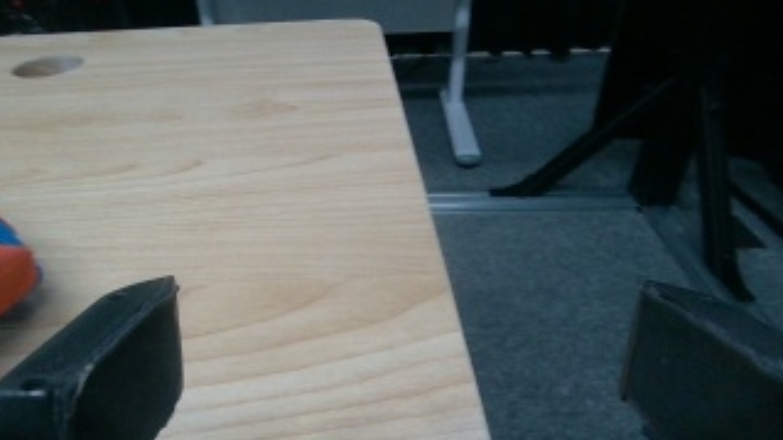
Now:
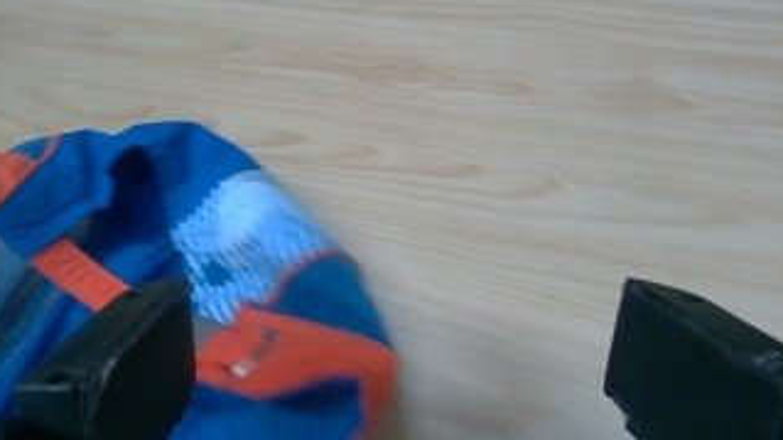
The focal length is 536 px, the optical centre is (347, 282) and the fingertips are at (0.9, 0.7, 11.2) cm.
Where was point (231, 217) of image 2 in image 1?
out of view
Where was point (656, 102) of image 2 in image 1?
[273, 109]
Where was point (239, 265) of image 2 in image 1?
out of view
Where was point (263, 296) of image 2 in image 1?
out of view
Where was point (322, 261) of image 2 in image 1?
out of view
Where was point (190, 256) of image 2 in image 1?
out of view
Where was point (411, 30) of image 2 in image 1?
[78, 98]
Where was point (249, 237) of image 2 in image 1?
out of view
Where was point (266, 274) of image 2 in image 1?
out of view
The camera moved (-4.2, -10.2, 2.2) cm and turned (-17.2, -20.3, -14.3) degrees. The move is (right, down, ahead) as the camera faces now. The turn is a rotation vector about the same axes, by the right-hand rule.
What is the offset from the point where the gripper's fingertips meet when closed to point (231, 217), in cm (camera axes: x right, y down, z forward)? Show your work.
Same point in image 1: out of view, so can't triangulate
Depth by eye: about 19.1 cm
Right of the camera = (x - centre x) * depth / focal length = (231 - 347) * 19.1 / 536 = -4.1 cm
Down from the camera = (y - centre y) * depth / focal length = (217 - 282) * 19.1 / 536 = -2.3 cm
Offset = (right, down, depth) - fingertips = (-4.1, -2.3, 19.1) - (0.9, 0.7, 11.2) = (-5.0, -3.0, 7.9) cm
Between the fingers? no
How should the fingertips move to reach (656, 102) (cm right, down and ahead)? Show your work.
Same point in image 1: (273, 109)
Lens distortion: small
Without the rotation = (273, 109) rotated by (17.2, 20.3, 14.3) degrees = (547, -94)
Disparity in y = -94 - 102 = -196 px
Pixels from centre = -94 - 282 = -376 px
Depth = (focal length * move down - pixels from centre * move ahead) / disparity = (536 * (-10.2) - (-376) * 2.2) / (-196) = (-5467.2 - (-827.2)) / (-196) = -4640 / (-196) = 23.7 cm
Right of the camera = (x - centre x) * depth / focal length = (656 - 347) * 23.7 / 536 = 13.7 cm
Down from the camera = (y - centre y) * depth / focal length = (102 - 282) * 23.7 / 536 = -8.0 cm
Offset = (right, down, depth) - fingertips = (13.7, -8.0, 23.7) - (0.9, 0.7, 11.2) = (12.8, -8.7, 12.5) cm
Between the fingers? no
